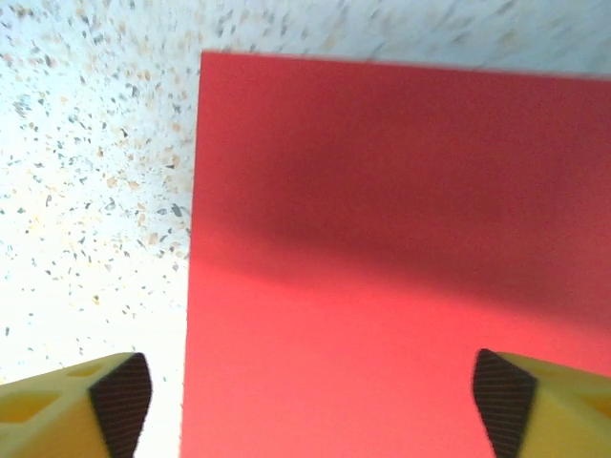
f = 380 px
Operator: Now find how far point (240, 353) is from point (169, 171). (Unit: inches) Just the number.
Robot: 2.9
Operator: How far away from the viewer does point (473, 342) sit in inches? Just the number.
Robot: 5.0
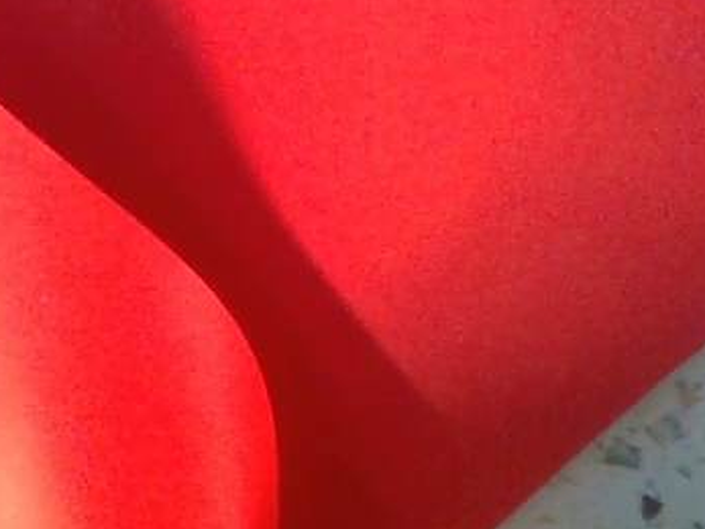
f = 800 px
Operator: Now find how far point (253, 133) is from point (402, 127). (Unit: inches) Just the number.
Robot: 0.6
Operator: How far away from the viewer does point (98, 517) sit in inches? Just the number.
Robot: 3.8
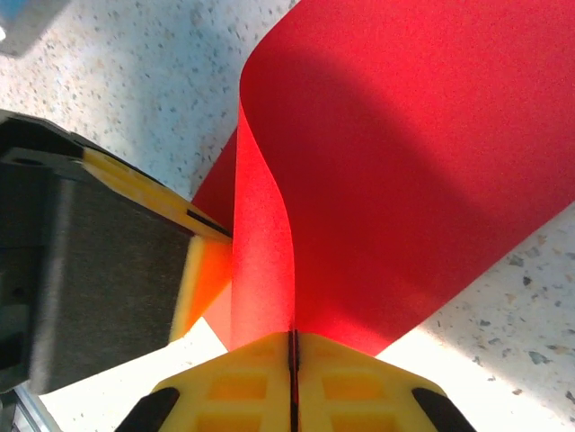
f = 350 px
Operator: Now find how far point (395, 93) is from point (82, 85). (Unit: inches) Just the number.
Robot: 6.9
Operator: How far away from the viewer does point (82, 85) sit in inches? Just the number.
Robot: 7.6
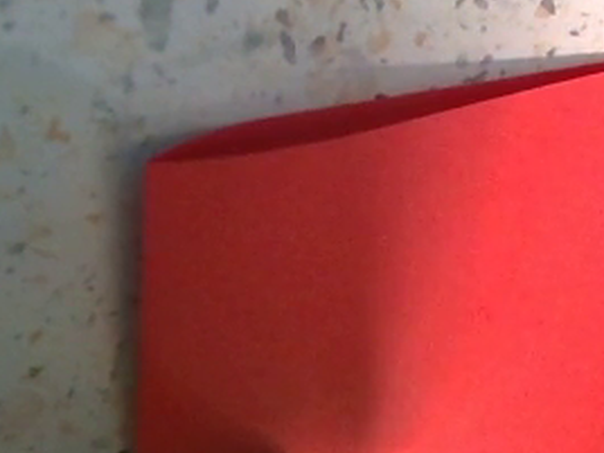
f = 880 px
Operator: Now find how far point (357, 285) is from point (249, 107). (Unit: inches) Just the number.
Robot: 0.9
Operator: How far away from the viewer does point (138, 28) sit in inches? Just the number.
Robot: 2.4
